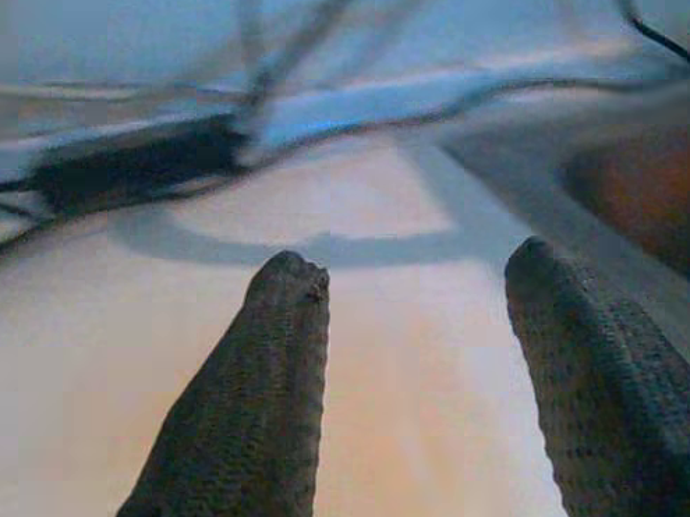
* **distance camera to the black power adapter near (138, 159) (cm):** 37
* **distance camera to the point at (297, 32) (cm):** 39
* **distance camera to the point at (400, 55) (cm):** 42
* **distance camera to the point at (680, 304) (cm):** 19
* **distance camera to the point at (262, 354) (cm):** 7
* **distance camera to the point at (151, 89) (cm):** 40
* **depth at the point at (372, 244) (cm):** 27
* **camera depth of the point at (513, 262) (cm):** 10
